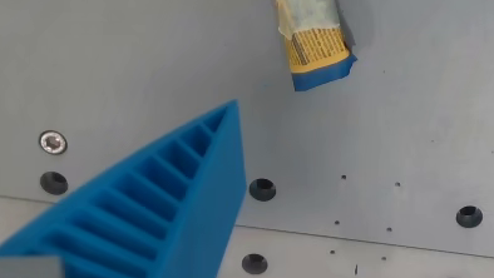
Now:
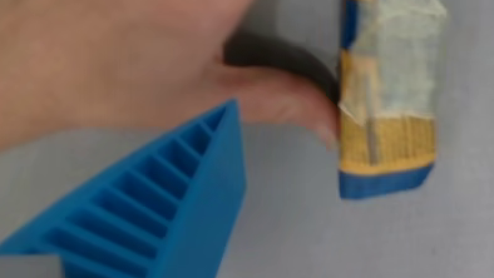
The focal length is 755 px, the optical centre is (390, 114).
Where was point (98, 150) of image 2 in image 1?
[196, 88]
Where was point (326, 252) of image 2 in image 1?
[357, 148]
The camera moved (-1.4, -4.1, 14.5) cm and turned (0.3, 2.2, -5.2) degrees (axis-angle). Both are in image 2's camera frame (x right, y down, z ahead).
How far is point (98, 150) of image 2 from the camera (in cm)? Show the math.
Match in image 1: (196, 88)
Lens distortion: small
Corrected for the turn = (196, 88) rotated by (-0.3, -2.2, 5.2) degrees = (168, 73)
Disparity in y = 73 − 150 = -77 px
Pixels from centre = 73 − 114 = -41 px
Depth = (focal length × move down − pixels from centre × move ahead) ÷ disparity = (755 × (-4.1) − (-41) × 14.5) ÷ (-77) = (-3095.5 − (-594.5)) ÷ (-77) = -2501 ÷ (-77) = 32.5 cm
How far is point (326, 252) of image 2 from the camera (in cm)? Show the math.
Match in image 1: (357, 148)
Lens distortion: small
Corrected for the turn = (357, 148) rotated by (-0.3, -2.2, 5.2) degrees = (325, 148)
Disparity in y = 148 − 252 = -104 px
Pixels from centre = 148 − 114 = 34 px
Depth = (focal length × move down − pixels from centre × move ahead) ÷ disparity = (755 × (-4.1) − 34 × 14.5) ÷ (-104) = (-3095.5 − 493) ÷ (-104) = -3588.5 ÷ (-104) = 34.5 cm
